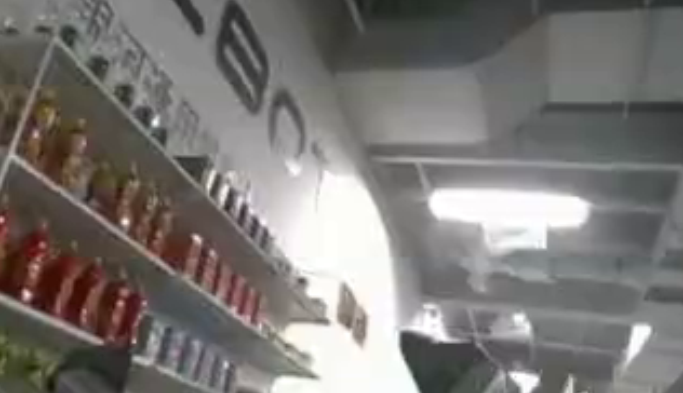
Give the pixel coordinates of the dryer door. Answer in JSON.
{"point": null}
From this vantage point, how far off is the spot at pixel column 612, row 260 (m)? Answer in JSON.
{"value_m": 7.57}
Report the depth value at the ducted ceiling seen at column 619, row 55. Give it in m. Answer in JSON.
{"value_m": 5.17}
